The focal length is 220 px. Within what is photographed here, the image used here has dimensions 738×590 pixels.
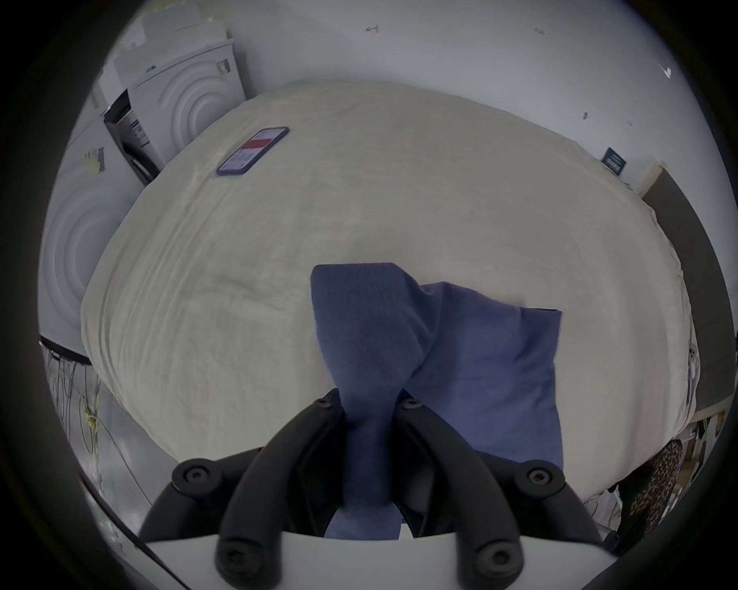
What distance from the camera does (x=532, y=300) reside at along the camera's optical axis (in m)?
0.206

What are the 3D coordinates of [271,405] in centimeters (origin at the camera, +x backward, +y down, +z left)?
(-16.4, 9.7, 8.7)

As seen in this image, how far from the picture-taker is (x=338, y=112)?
396 mm

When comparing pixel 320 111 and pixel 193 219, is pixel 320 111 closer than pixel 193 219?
No

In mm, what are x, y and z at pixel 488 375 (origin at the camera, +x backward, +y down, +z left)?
(-158, 67, -100)

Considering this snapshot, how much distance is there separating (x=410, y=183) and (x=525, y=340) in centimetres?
24.2

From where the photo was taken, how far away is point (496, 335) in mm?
165

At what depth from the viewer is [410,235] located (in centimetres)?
23.7

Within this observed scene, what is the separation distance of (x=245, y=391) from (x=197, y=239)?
0.226 meters

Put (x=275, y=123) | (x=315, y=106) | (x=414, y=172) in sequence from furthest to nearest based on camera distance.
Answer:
(x=315, y=106), (x=275, y=123), (x=414, y=172)

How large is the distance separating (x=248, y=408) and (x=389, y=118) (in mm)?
564

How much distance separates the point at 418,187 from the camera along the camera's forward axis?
0.890 feet

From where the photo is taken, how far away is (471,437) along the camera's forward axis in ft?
0.473

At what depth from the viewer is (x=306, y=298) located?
205mm

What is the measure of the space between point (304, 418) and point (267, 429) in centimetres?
11.9

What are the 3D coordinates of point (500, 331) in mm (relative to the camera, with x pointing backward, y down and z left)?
(-165, 31, -113)

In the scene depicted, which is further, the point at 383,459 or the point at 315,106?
the point at 315,106

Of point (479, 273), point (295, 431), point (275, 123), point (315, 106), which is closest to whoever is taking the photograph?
point (295, 431)

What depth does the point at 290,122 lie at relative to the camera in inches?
14.96

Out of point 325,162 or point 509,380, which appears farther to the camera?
point 325,162

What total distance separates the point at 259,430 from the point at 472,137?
0.596 metres

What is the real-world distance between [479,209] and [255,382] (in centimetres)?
33.2

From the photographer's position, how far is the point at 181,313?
0.644ft
